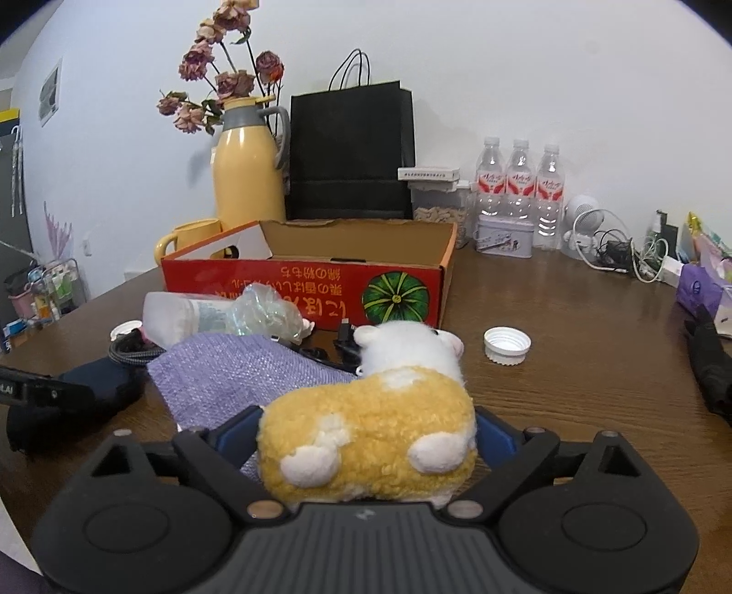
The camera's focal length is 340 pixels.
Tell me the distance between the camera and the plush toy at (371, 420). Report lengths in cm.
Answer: approximately 10.0 centimeters
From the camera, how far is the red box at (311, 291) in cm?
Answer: approximately 30.8 centimeters
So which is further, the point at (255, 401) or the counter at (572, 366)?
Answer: the counter at (572, 366)
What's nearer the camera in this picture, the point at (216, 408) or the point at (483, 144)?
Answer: the point at (216, 408)
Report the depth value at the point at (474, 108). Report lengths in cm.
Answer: approximately 58.0 centimeters
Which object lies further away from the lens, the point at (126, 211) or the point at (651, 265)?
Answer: the point at (126, 211)
